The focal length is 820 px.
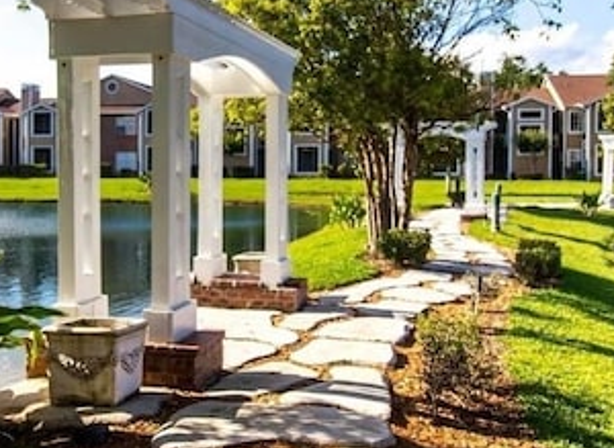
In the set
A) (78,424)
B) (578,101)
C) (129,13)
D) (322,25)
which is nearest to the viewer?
(78,424)

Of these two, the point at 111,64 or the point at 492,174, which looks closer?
the point at 111,64

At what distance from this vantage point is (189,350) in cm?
543

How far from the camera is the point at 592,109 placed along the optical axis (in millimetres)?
47672

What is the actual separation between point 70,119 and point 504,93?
380 inches

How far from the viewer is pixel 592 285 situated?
465 inches

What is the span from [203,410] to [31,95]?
153 ft

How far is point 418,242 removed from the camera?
39.4 ft

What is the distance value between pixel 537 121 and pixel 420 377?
4422 cm

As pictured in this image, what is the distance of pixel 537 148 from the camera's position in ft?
156

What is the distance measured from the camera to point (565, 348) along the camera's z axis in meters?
7.72

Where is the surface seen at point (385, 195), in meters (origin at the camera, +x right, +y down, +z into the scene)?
(1.23, -0.46, 13.08)

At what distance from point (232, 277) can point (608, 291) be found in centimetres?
575

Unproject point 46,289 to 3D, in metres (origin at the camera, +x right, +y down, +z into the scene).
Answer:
(-3.93, 0.98, 12.28)

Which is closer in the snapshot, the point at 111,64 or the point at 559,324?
the point at 111,64

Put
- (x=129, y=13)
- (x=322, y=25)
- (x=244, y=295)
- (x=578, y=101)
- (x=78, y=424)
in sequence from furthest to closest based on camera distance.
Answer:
1. (x=578, y=101)
2. (x=322, y=25)
3. (x=244, y=295)
4. (x=129, y=13)
5. (x=78, y=424)

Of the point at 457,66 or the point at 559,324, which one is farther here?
the point at 457,66

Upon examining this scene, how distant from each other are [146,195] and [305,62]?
22.0 m

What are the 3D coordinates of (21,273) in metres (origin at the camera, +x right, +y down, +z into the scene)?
(-4.93, 0.84, 14.06)

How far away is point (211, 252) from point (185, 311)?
3172 millimetres

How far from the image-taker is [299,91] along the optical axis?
11.3 meters

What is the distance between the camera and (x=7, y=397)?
4849 mm

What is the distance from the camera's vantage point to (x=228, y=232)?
68.3 feet
